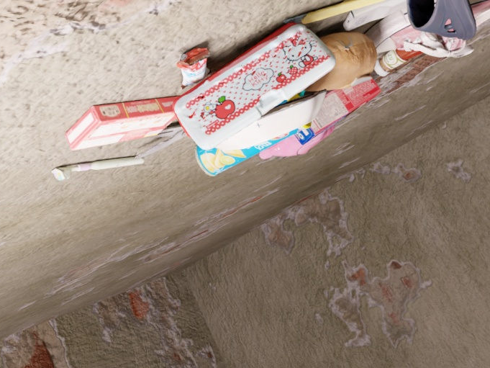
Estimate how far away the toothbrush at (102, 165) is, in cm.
103.9
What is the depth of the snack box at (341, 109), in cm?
127.0
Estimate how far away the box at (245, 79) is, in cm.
83.6
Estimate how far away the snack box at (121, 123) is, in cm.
88.5
